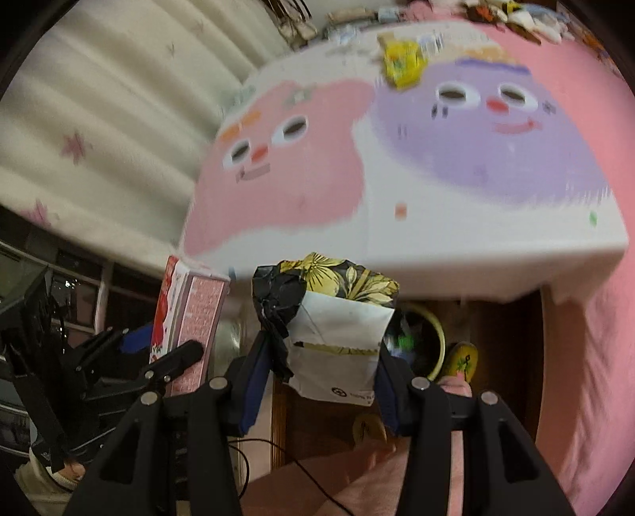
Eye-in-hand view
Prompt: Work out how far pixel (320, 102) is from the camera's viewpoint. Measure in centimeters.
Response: about 33.0 centimeters

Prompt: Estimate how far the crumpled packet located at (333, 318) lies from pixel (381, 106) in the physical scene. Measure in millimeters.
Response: about 316 millimeters

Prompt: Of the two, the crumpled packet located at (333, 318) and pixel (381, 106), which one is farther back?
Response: pixel (381, 106)

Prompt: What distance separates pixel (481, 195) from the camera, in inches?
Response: about 7.5 inches

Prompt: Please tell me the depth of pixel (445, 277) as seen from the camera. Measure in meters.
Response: about 0.221 meters

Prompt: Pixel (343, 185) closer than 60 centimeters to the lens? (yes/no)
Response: yes

